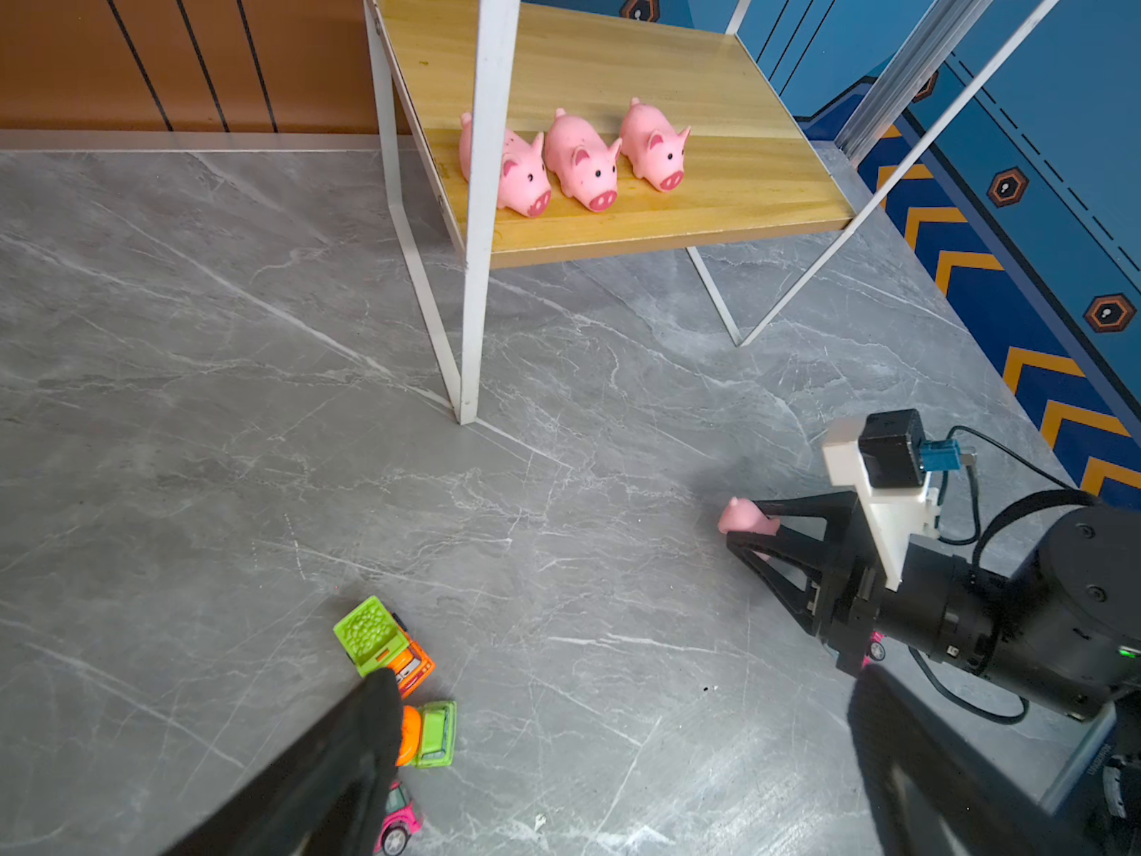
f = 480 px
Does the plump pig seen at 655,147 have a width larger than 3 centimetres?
Yes
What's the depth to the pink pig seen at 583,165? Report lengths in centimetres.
24 centimetres
